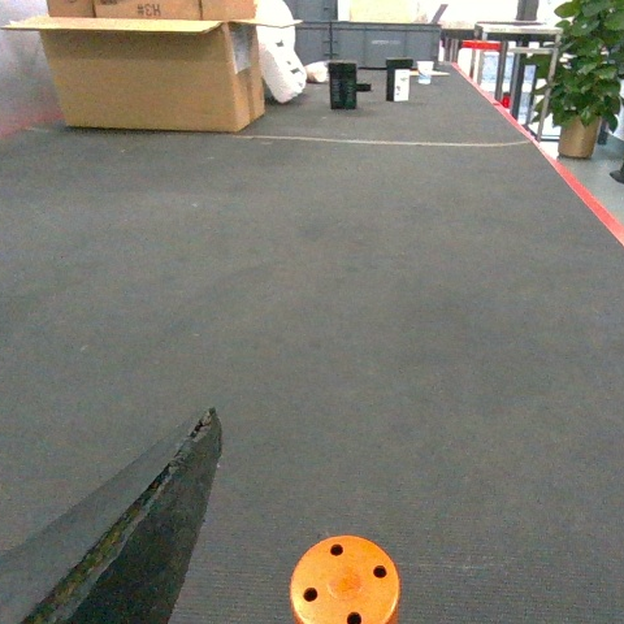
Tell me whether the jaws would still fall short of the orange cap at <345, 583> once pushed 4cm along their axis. yes
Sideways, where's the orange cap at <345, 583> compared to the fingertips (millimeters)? Looks like 18mm to the left.
